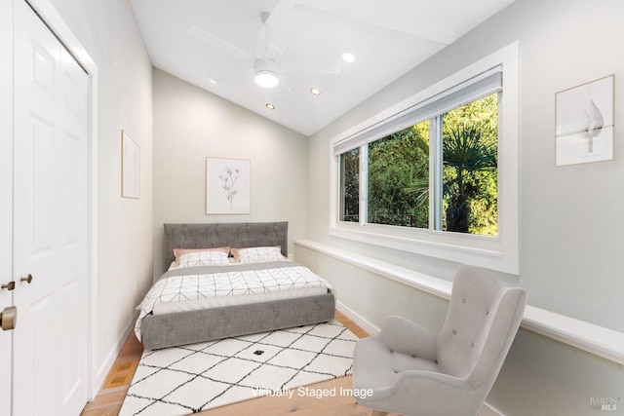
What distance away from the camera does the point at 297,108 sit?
3.95m

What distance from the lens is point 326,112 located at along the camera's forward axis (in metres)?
3.80

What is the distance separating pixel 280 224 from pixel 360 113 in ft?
7.26

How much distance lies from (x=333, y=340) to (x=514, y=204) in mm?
1905

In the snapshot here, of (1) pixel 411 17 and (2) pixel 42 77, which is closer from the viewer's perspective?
(2) pixel 42 77

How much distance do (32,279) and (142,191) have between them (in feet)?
7.66

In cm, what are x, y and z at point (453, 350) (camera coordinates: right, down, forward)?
(82, 82, 164)

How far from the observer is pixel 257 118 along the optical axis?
4.62 metres

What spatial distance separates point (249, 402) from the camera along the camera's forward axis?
6.03ft

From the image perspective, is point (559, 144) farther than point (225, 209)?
No

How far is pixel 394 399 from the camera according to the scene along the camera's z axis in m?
1.30

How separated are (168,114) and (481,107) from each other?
13.0 ft

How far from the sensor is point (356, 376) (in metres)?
1.49

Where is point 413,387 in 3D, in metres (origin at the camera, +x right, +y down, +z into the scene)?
(0.46, 0.81, 1.29)

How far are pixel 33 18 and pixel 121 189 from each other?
1.44m

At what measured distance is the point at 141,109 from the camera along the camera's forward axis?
326 centimetres

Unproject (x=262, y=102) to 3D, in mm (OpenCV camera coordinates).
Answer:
(-715, -1530, 4129)

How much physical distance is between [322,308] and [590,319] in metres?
2.13

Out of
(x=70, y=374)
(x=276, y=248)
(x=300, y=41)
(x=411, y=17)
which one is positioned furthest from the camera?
(x=276, y=248)

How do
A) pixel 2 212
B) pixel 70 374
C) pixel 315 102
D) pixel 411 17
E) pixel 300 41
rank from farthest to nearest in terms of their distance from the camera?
pixel 315 102, pixel 300 41, pixel 411 17, pixel 70 374, pixel 2 212

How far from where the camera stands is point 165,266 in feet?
13.6

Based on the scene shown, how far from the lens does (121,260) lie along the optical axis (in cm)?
247

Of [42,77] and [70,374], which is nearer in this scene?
[42,77]
